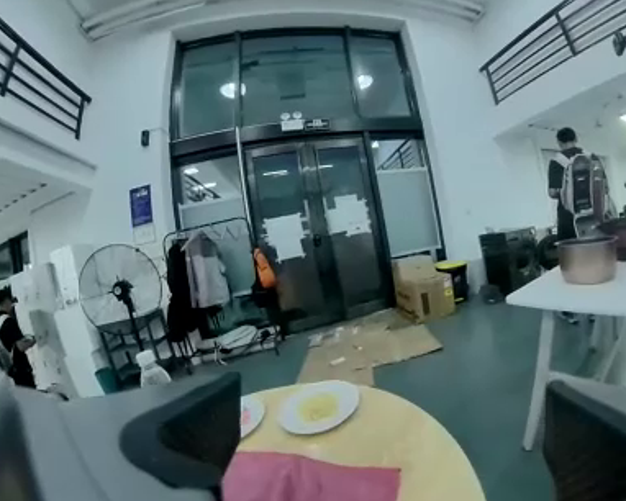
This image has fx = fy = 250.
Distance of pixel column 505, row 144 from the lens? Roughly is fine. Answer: Approximately 304 cm.
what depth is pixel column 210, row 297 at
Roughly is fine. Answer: I'd estimate 275 cm.
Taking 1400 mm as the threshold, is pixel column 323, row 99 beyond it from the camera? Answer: yes
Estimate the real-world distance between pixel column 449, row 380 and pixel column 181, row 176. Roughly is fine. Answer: It comes to 375 cm.
